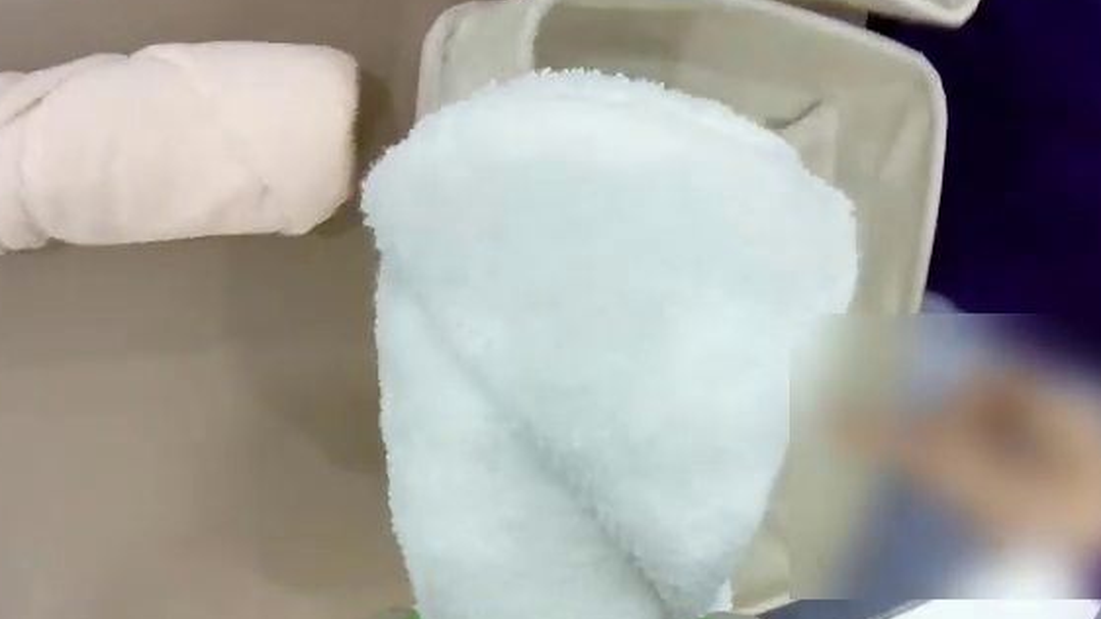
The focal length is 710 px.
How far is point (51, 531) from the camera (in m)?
0.297
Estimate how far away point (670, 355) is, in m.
0.091
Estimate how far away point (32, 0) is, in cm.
20.9
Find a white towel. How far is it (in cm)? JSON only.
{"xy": [606, 382], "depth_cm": 9.2}
